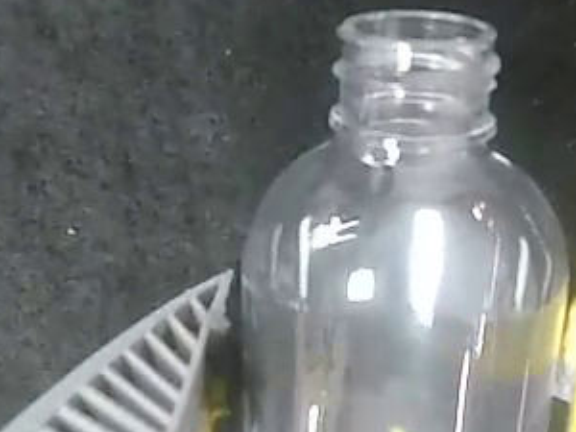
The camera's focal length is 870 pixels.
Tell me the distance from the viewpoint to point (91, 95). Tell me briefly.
The distance between the lens and point (91, 95) is 136 mm.

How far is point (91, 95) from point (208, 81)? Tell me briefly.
Measured point to point, point (91, 95) and point (208, 81) are 19 mm apart.

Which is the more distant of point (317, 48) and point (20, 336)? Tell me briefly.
Of the pair point (317, 48) and point (20, 336), the one farther out is point (20, 336).

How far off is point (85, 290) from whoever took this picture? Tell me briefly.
In camera coordinates, point (85, 290) has a depth of 149 mm.

